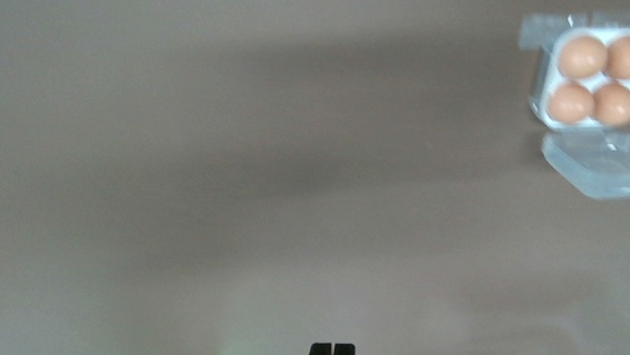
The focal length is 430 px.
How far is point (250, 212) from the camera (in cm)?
49.5
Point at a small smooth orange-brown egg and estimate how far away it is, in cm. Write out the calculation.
Location: (571, 103)
Endpoints: (549, 103), (593, 103)
Size in pixels = 593 − 549 = 44 px
True size ≈ 4.3 cm
Depth = focal length × true size ÷ size in pixels = 430 × 4.3 ÷ 44 = 42.0 cm
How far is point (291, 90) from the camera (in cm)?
42.8
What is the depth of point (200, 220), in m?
0.492
